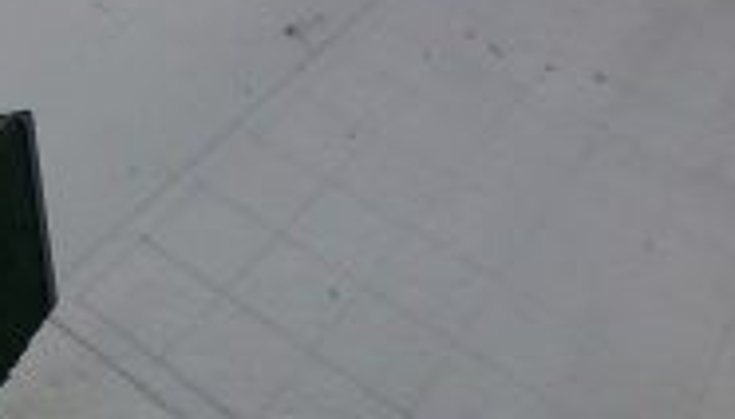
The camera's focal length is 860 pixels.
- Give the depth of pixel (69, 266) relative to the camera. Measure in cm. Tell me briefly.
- Approximately 18.7 centimeters.
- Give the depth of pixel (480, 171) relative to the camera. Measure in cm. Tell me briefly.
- Approximately 21.6 centimeters.
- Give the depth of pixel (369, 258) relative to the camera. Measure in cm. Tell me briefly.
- Approximately 19.5 centimeters.
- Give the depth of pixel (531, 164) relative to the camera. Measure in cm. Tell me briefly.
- Approximately 22.0 centimeters.
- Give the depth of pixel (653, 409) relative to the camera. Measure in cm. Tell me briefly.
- Approximately 17.7 centimeters.
